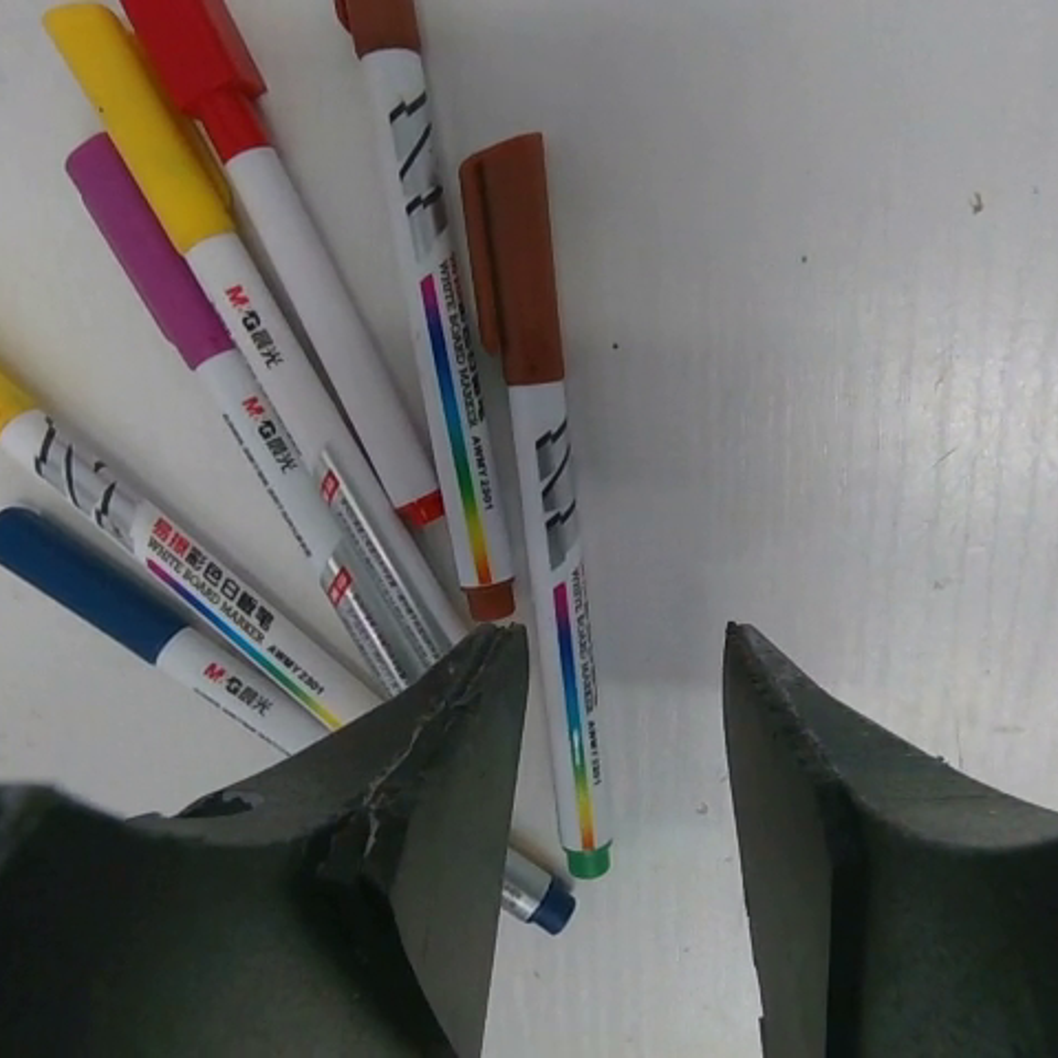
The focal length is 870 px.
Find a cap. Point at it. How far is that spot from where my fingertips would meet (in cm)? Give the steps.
Where the fingertips would meet: pixel (621, 642), depth: about 14.9 cm
Cap: pixel (166, 285), depth: about 15.4 cm
Ahead = object depth - fingertip depth = 15.4 - 14.9 = 0.5 cm
Right of the fingertips: about -8.2 cm
Down from the fingertips: about -6.3 cm
Straight-line distance = sqrt(ahead^2 + right^2 + down^2) = sqrt(0.5^2 + (-8.2)^2 + (-6.3)^2) = 10.4 cm
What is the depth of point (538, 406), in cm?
15.2
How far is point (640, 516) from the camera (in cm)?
16.4
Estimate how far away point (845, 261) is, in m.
0.149
